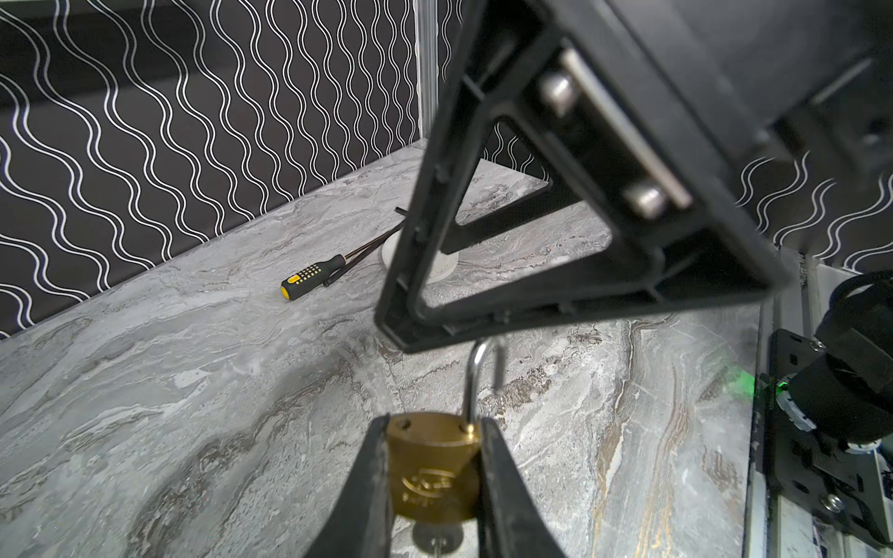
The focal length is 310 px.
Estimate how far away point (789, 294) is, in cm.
42.8
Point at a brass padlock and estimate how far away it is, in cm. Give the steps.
Position in the image: (432, 440)
Edges: (395, 415), (479, 432)
Apparent size = √((479 − 395)² + (432 − 415)²) = 86 px
True size ≈ 2.3 cm
Distance = focal length × true size / apparent size = 310 × 2.3 / 86 = 8.3 cm
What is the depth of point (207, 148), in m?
0.505
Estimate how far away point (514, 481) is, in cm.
7.2
